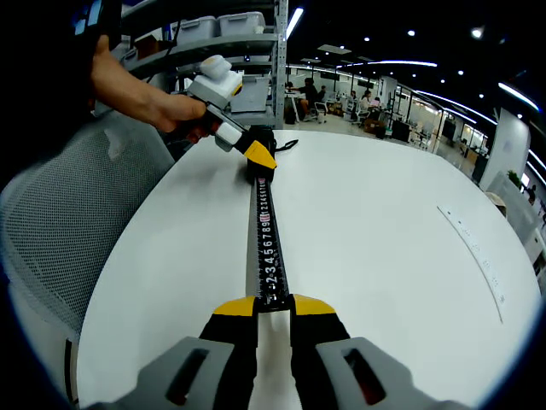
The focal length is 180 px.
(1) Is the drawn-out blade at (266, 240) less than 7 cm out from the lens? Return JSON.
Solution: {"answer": false}
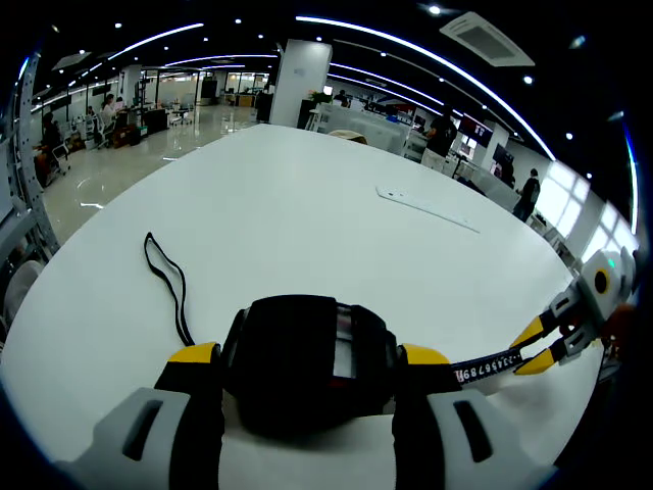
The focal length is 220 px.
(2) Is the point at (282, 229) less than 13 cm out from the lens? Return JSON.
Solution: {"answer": false}
